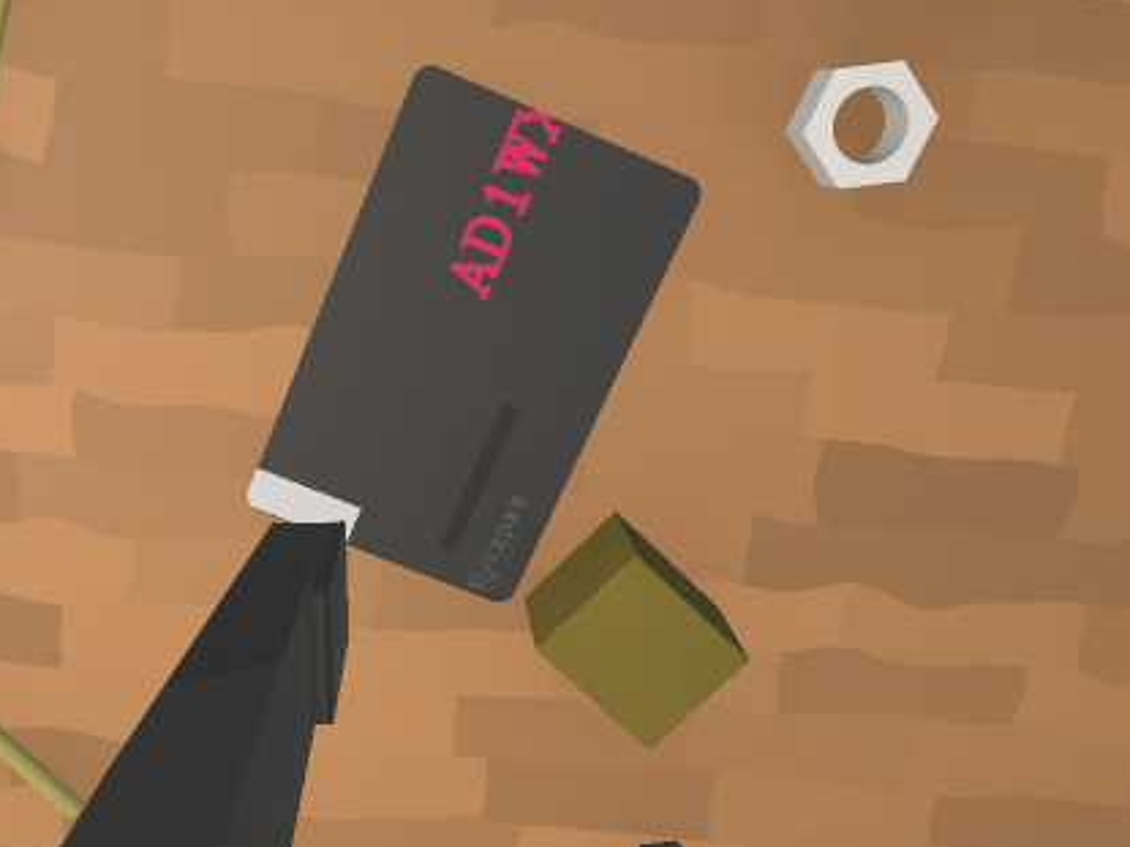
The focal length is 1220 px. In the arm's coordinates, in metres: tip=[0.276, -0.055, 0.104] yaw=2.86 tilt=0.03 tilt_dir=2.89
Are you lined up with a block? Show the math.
Block: at (633, 633)
Spot straight below the gripper: (616, 381)
Offset right in the picture ≈ 0.000 m
Offset up in the picture ≈ -0.040 m
Picture right, in the arm's axes = (cos(yaw), sin(yaw)) = (cos(2.86), sin(2.86)) = (-0.961, 0.278)
Picture up, in the arm's axes = (-sin(yaw), cos(yaw)) = (-0.278, -0.961)
Move = offset right * picture right + offset up * picture up = 0.000 * (-0.961, 0.278) + (-0.040) * (-0.278, -0.961) = (0.011, 0.038) m
Target = tip + move = (0.276, -0.055) + (0.011, 0.038) = (0.287, -0.017) m
Distance to move = sqrt(0.011^2 + 0.038^2) = 0.040 m
Lined up (within 0.02 m)? 0.040 >= 0.02, so no
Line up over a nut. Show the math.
Nut: at (897, 134)
Spot straight below the gripper: (616, 381)
Offset right in the picture ≈ 0.045 m
Offset up in the picture ≈ 0.043 m
Picture right, in the arm's axes = (cos(yaw), sin(yaw)) = (cos(2.86), sin(2.86)) = (-0.961, 0.278)
Picture up, in the arm's axes = (-sin(yaw), cos(yaw)) = (-0.278, -0.961)
Move = offset right * picture right + offset up * picture up = 0.045 * (-0.961, 0.278) + 0.043 * (-0.278, -0.961) = (-0.055, -0.029) m
Target = tip + move = (0.276, -0.055) + (-0.055, -0.029) = (0.221, -0.084) m
Distance to move = sqrt((-0.055)^2 + (-0.029)^2) = 0.062 m
Lined up to begin with (within 0.02 m)? 0.062 >= 0.02, so no
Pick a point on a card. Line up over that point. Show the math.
Card: at (472, 333)
Spot straight below the gripper: (616, 381)
Offset right in the picture ≈ -0.027 m
Offset up in the picture ≈ 0.009 m
Picture right, in the arm's axes = (cos(yaw), sin(yaw)) = (cos(2.86), sin(2.86)) = (-0.961, 0.278)
Picture up, in the arm's axes = (-sin(yaw), cos(yaw)) = (-0.278, -0.961)
Move = offset right * picture right + offset up * picture up = -0.027 * (-0.961, 0.278) + 0.009 * (-0.278, -0.961) = (0.023, -0.016) m
Target = tip + move = (0.276, -0.055) + (0.023, -0.016) = (0.299, -0.071) m
Distance to move = sqrt(0.023^2 + (-0.016)^2) = 0.028 m
Lined up to begin with (within 0.02 m)? 0.028 >= 0.02, so no
